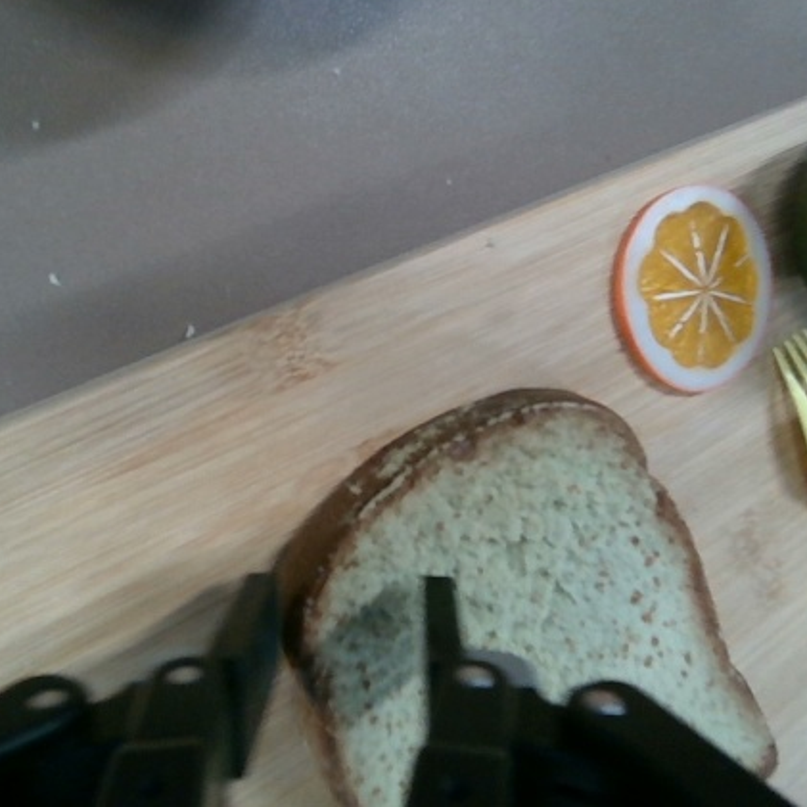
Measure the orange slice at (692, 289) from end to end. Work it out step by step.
Actual span ≈ 5.8 cm
Endpoints: (692, 186), (692, 391)
Span in pixels = 391 - 186 = 205 px
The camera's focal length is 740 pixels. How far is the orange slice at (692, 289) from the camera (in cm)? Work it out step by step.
Depth = focal length × actual span / span in pixels = 740 × 5.8 / 205 = 20.9 cm
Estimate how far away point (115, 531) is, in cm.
15.5
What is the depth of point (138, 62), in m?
0.164
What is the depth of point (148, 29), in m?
0.164
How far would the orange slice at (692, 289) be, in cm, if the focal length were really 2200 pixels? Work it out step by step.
Depth = focal length × actual span / span in pixels = 2200 × 5.8 / 205 = 62.2 cm
